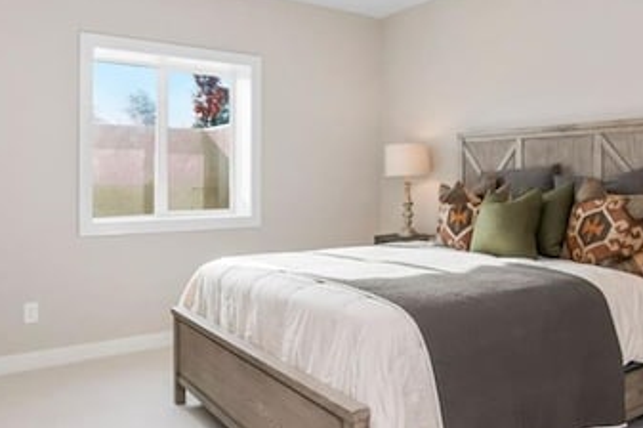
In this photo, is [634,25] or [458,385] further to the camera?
[634,25]

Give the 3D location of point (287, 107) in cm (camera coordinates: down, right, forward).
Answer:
(-88, -28, 472)

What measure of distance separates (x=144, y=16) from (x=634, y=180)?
3288mm

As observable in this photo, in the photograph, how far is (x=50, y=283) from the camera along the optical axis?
12.4 feet

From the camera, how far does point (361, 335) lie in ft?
6.58

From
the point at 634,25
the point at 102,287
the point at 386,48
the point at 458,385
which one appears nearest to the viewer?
the point at 458,385

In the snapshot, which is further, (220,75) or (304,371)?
(220,75)

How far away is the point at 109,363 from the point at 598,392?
112 inches

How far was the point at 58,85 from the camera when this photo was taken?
369 cm

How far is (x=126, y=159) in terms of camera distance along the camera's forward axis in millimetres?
4148

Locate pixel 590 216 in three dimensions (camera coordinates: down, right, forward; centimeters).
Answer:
(0, 139, 306)

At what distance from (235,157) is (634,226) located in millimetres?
2880

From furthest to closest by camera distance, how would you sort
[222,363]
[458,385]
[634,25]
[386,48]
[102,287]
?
[386,48]
[102,287]
[634,25]
[222,363]
[458,385]

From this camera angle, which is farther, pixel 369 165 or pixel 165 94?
pixel 369 165

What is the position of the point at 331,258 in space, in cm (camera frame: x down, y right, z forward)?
(23, 5, 319)

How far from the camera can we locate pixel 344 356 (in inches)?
80.8

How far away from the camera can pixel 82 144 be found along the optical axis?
3804 mm

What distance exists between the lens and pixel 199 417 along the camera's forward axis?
120 inches

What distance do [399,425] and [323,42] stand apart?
12.0ft

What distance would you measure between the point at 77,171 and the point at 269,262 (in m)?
1.64

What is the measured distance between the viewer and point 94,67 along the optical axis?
3.88 metres

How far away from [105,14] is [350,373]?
3041 millimetres

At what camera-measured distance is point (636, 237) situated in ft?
9.65
